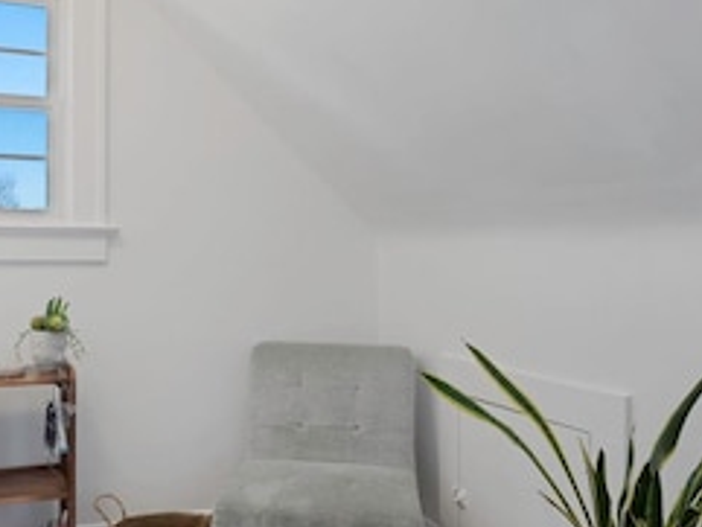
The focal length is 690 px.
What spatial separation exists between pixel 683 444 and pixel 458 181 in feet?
2.98

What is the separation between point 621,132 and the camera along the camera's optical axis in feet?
5.13

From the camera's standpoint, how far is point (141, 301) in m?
2.40

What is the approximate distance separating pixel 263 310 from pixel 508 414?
3.19ft

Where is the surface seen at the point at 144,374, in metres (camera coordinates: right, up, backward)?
(-0.77, -0.40, -2.40)

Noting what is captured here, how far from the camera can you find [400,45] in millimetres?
1741

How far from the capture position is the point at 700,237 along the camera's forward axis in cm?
164

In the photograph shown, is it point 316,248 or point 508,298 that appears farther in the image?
point 316,248

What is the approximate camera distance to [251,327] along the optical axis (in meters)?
2.60

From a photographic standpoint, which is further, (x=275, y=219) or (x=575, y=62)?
(x=275, y=219)

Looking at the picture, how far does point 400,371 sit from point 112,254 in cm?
110

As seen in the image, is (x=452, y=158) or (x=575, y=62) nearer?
(x=575, y=62)

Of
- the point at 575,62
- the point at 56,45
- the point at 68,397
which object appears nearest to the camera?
the point at 575,62

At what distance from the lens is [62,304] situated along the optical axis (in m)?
2.11

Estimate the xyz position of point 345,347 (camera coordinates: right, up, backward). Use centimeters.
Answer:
(-5, -31, -253)

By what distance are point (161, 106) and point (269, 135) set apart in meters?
0.42

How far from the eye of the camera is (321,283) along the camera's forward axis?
2.74 metres

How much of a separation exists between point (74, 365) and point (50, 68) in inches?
42.1

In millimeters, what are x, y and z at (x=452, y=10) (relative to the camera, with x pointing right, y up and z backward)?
(200, 548, -1539)

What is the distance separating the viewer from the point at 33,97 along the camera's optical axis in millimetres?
2332

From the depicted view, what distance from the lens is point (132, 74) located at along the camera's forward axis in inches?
94.1

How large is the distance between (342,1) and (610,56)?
66 cm

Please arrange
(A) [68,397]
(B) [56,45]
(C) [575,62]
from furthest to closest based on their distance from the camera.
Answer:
(B) [56,45]
(A) [68,397]
(C) [575,62]
